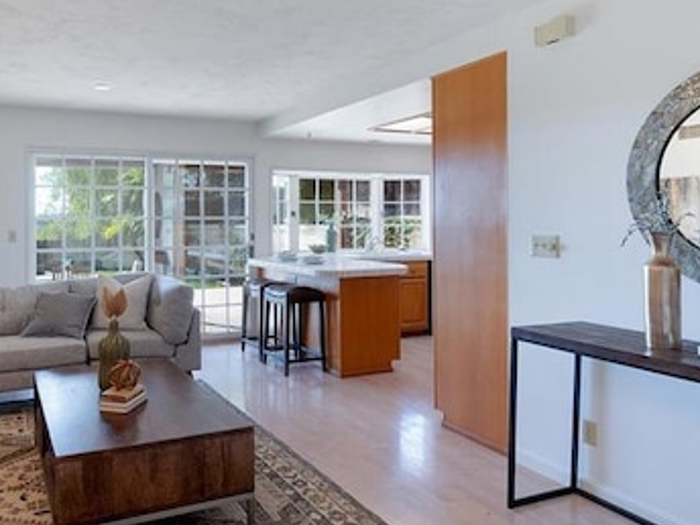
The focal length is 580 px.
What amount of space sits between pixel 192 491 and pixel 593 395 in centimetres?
192

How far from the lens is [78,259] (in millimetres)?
5316

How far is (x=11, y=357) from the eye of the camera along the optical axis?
11.4ft

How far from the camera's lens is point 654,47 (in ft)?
8.94

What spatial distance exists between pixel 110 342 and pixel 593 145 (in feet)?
8.09

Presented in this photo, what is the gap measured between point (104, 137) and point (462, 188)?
3.55 meters

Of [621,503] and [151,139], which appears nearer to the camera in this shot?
[621,503]

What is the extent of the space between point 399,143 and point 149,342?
421 cm

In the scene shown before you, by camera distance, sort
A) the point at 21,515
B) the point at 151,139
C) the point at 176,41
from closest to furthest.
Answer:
the point at 21,515 < the point at 176,41 < the point at 151,139

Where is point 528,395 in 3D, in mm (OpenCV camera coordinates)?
(891, 688, 3385)

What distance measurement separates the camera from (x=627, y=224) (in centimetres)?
288

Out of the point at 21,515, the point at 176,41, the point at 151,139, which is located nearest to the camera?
the point at 21,515

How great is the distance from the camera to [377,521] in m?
2.59

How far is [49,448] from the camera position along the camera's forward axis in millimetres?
2219

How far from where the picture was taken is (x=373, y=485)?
296 cm

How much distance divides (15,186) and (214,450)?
3918mm

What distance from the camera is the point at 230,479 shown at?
2355mm

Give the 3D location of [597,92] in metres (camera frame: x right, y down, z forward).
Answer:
(1.11, -0.80, 2.95)

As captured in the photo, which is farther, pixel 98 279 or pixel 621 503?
pixel 98 279

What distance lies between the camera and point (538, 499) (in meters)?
2.97

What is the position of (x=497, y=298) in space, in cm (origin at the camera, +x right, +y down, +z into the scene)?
(78, 18, 350)

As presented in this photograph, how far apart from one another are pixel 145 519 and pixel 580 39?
2.89 metres
